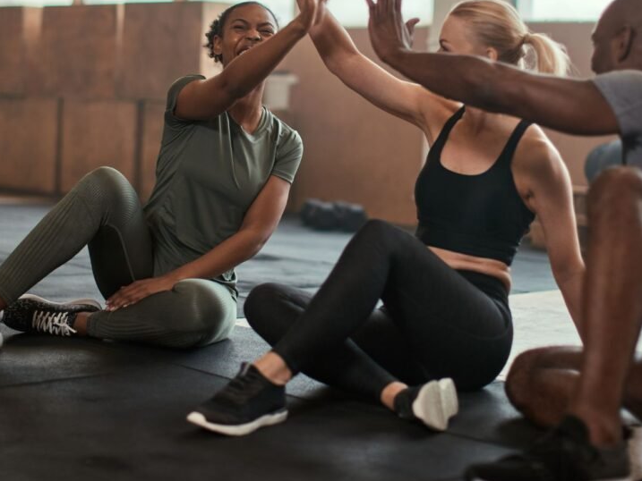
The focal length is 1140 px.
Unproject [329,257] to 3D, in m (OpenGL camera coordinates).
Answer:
(0.04, -0.09, -6.16)

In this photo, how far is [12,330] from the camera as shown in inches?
133

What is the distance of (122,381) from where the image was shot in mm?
2756

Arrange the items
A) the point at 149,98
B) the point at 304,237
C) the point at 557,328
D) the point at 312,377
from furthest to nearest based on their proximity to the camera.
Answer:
the point at 149,98
the point at 304,237
the point at 557,328
the point at 312,377

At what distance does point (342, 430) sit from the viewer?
7.82 feet

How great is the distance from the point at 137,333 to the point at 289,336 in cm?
98

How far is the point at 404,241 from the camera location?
7.66 feet

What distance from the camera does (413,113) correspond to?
2.84 metres

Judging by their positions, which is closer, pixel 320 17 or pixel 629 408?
pixel 629 408

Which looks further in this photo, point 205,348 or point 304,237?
point 304,237

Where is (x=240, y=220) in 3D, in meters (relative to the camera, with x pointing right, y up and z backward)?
(-0.23, 0.06, -3.27)

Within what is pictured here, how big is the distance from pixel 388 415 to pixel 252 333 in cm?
109

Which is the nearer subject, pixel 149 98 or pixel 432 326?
pixel 432 326

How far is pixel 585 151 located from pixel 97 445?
572 centimetres

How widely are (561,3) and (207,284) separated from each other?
5213 millimetres

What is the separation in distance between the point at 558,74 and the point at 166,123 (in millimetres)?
1252

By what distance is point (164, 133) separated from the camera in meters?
3.33

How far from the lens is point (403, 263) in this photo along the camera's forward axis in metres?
2.35

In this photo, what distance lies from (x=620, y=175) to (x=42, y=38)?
8.78 m

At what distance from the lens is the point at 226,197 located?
323cm

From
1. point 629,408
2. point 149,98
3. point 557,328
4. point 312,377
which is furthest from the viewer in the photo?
point 149,98

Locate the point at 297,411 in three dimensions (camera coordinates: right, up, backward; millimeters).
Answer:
(-51, -378, -2526)

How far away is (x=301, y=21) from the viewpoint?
2.72m
